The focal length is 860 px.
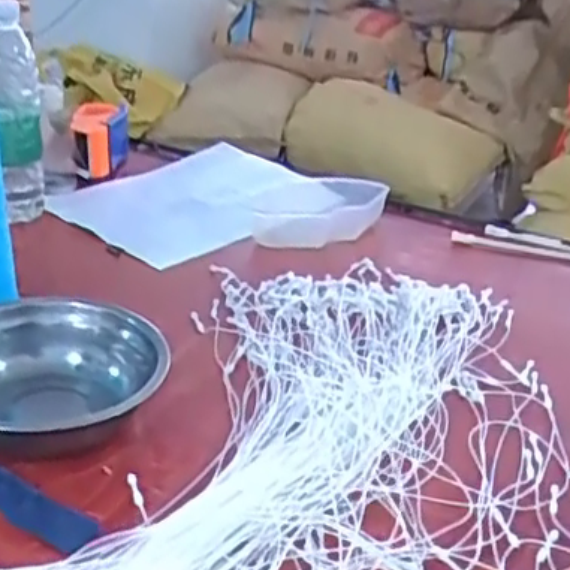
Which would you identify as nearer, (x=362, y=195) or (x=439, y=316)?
(x=439, y=316)

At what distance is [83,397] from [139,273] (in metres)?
0.22

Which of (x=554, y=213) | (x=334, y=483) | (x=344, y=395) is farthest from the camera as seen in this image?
(x=554, y=213)

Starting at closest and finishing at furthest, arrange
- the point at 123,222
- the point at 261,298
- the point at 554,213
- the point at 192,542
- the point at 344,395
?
the point at 192,542 < the point at 344,395 < the point at 261,298 < the point at 123,222 < the point at 554,213

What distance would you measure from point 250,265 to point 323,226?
87 millimetres

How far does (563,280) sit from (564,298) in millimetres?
46

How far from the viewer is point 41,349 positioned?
0.63 m

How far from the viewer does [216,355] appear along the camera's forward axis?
68.4 centimetres

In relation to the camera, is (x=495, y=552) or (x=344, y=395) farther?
(x=344, y=395)

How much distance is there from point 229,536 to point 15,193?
0.53 metres

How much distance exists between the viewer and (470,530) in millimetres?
522

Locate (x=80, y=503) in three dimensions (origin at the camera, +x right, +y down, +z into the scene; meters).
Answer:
(-0.128, 0.137, 0.532)

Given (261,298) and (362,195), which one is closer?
(261,298)

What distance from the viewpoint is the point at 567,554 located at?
1.662 feet

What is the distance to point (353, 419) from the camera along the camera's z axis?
599 millimetres

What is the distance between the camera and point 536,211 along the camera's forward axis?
8.685 ft

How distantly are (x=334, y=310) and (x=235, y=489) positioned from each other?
0.27 metres

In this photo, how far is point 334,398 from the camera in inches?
24.12

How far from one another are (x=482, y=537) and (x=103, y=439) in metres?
0.25

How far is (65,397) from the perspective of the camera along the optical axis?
2.074ft

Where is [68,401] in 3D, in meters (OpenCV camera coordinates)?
(-0.161, 0.086, 0.632)

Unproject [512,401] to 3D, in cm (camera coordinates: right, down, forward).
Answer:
(17.2, 8.8, 65.1)

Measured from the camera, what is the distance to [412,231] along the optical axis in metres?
0.96
